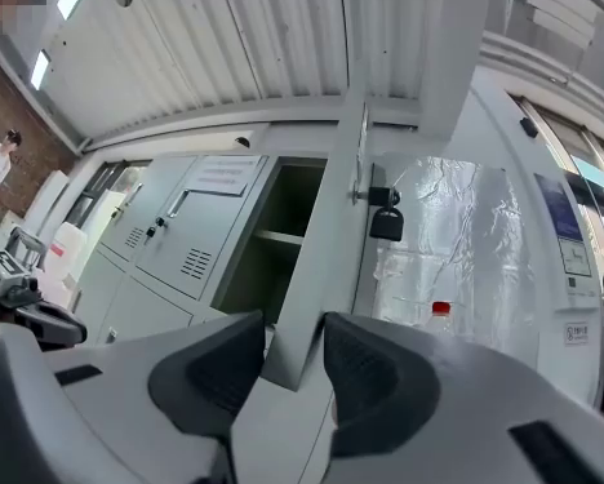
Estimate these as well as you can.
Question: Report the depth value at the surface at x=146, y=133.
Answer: Approx. 71.1 inches

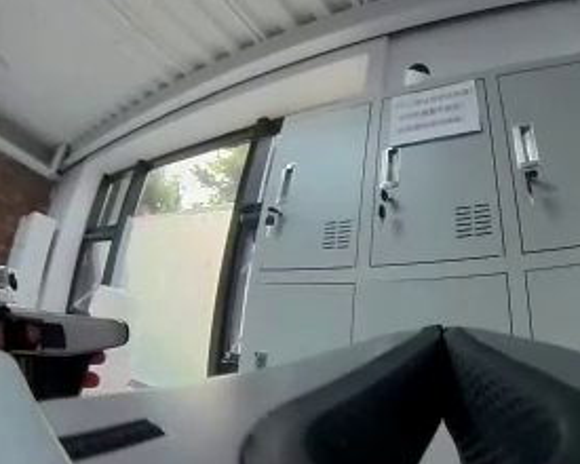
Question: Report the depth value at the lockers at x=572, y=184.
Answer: Approx. 15.6 inches

